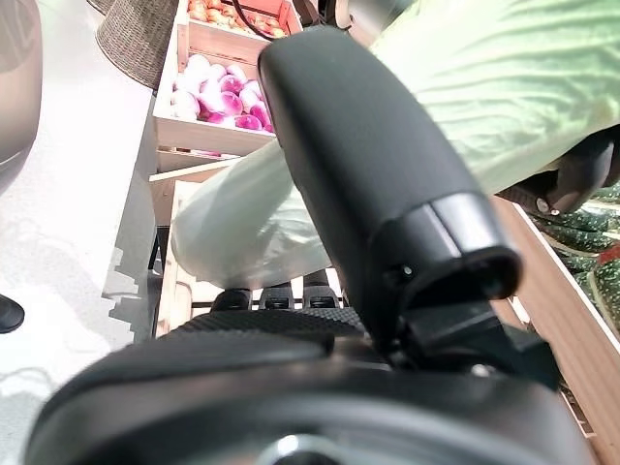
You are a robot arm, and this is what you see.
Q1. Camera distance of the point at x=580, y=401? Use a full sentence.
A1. The point at x=580, y=401 sits 22.6 cm from the camera.

